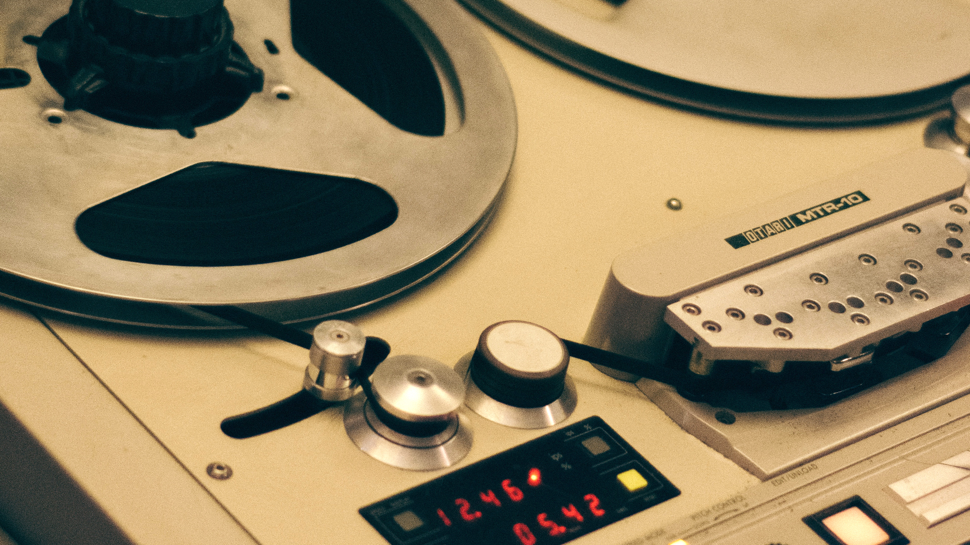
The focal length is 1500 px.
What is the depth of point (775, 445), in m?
0.56
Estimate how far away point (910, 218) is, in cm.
61.5
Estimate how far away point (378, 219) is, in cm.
60.8
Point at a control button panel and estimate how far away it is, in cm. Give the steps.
Location: (529, 495)
Edges: (371, 523), (654, 468)
Apparent size = √((654 - 371)² + (523 - 468)²) = 288 px
Physical size ≈ 10.0 cm
Distance = focal length × physical size / apparent size = 1500 × 10.0 / 288 = 52.1 cm
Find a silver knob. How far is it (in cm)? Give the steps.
Location: (417, 389)
Edges: (371, 378), (463, 398)
Apparent size = √((463 - 371)² + (398 - 378)²) = 94 px
Physical size ≈ 3.3 cm
Distance = focal length × physical size / apparent size = 1500 × 3.3 / 94 = 52.7 cm
